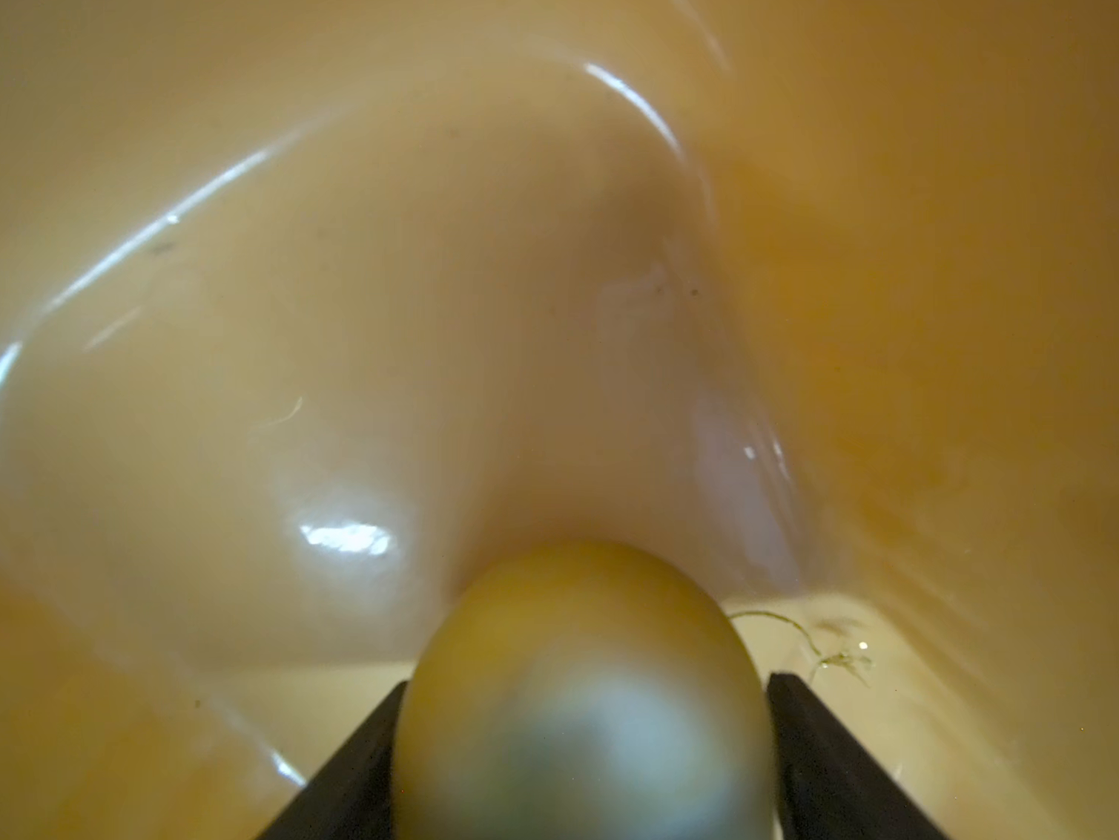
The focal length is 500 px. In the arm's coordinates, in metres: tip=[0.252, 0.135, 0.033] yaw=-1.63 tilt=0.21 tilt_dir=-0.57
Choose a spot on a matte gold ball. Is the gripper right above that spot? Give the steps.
Matte gold ball: at (585, 754)
Where the gripper would land: (588, 640)
Offset right in the picture ≈ -0.005 m
Offset up in the picture ≈ 0.017 m, ignoring height (the point only appears below the landing spot because of the viewpoint)
Picture right, in the arm's axes = (cos(yaw), sin(yaw)) = (cos(-1.63), sin(-1.63)) = (-0.059, -0.998)
Picture up, in the arm's axes = (-sin(yaw), cos(yaw)) = (0.998, -0.059)
Move = offset right · picture right + offset up · picture up = -0.005 · (-0.059, -0.998) + 0.017 · (0.998, -0.059) = (0.017, 0.004) m
New position = tip + move = (0.252, 0.135) + (0.017, 0.004) = (0.269, 0.139) m
Length of the move = √(0.017² + 0.004²) = 0.017 m
Lined up (within 0.02 m)? 0.017 < 0.02, so yes
